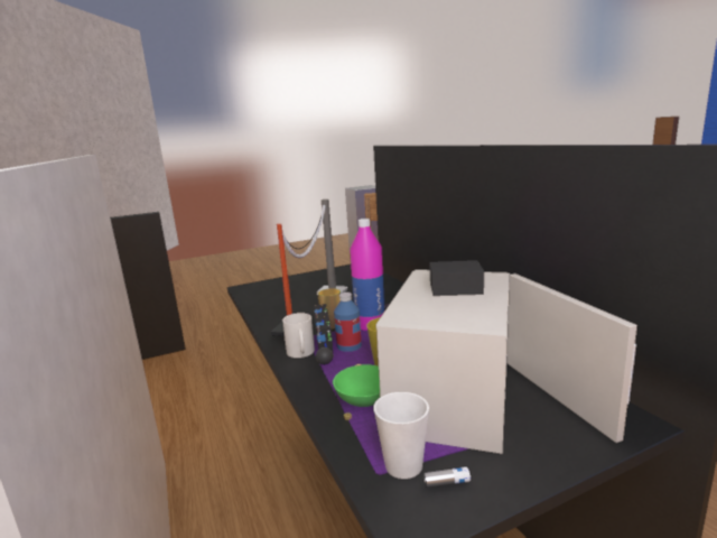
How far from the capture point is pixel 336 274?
1844 mm

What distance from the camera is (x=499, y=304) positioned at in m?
0.85

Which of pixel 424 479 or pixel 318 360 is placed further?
pixel 318 360

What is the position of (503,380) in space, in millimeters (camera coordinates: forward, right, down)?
(742, 237, 182)

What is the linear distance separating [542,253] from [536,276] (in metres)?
0.07

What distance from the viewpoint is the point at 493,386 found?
75.0cm

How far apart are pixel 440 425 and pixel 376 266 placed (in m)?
0.54

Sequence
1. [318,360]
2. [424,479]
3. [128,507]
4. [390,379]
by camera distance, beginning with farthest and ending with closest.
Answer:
[318,360]
[128,507]
[390,379]
[424,479]

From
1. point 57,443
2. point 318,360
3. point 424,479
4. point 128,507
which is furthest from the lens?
point 318,360

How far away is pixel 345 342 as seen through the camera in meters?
1.18

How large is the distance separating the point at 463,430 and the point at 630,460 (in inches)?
10.85

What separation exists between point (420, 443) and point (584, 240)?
2.034ft

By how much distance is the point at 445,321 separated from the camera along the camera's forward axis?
2.590 ft

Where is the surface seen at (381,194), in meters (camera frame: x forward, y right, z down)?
(1.910, 0.097, -0.313)

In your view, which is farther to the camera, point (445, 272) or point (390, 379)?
point (445, 272)

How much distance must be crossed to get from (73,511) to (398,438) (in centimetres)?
43.3

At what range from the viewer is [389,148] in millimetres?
1779

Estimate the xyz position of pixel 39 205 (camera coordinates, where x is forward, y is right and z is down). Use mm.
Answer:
(644, -452, -90)

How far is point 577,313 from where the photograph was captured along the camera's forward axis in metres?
0.83

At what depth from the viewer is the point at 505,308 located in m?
0.82

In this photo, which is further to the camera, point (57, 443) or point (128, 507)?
point (128, 507)

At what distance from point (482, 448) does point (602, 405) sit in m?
0.23

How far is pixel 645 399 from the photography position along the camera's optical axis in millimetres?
963
